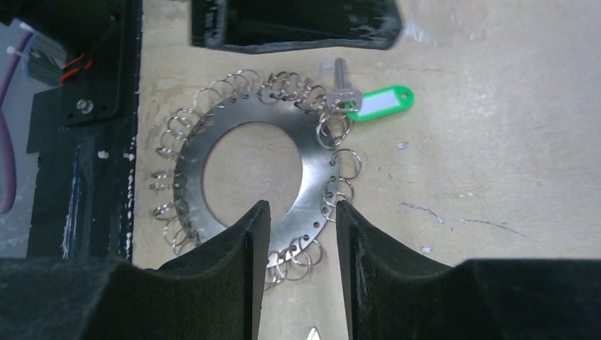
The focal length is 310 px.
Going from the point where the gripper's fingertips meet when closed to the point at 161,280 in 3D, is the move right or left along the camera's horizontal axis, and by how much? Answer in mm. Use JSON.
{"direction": "left", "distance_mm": 18}

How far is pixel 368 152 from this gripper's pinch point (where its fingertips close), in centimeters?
8.7

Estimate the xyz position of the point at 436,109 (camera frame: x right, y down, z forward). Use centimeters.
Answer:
(8.9, -4.5, 21.0)

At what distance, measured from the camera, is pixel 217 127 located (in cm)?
25.6

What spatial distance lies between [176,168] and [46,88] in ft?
0.624

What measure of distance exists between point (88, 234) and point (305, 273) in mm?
198

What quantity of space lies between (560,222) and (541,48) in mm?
113

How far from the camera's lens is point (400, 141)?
0.212 m

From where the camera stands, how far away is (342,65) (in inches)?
9.23

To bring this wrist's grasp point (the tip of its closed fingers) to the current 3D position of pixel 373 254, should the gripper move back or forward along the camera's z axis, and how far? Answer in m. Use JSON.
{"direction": "back", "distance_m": 0.068}

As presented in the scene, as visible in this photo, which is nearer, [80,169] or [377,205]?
[377,205]

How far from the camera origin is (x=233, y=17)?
0.099 metres

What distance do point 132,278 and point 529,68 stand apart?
24.6 centimetres

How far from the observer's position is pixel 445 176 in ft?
0.655

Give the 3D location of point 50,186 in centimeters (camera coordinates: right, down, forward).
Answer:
(-24.1, 1.1, 28.6)

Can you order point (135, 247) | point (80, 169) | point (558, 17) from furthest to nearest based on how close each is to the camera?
1. point (80, 169)
2. point (135, 247)
3. point (558, 17)

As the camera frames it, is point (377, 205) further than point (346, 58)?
No

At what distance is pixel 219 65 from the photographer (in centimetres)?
26.9

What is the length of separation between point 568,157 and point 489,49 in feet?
0.282

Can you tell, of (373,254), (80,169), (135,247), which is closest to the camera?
(373,254)

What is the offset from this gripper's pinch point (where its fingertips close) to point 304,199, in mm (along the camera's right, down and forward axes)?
(0, 2, 72)

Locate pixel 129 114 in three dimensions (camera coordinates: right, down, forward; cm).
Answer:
(-16.4, -5.6, 28.3)

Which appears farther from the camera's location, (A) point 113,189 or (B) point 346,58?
(A) point 113,189

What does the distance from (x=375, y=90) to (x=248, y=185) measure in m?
0.118

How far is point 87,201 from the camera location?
0.897 feet

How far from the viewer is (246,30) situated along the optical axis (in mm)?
103

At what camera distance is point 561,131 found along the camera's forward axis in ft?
0.611
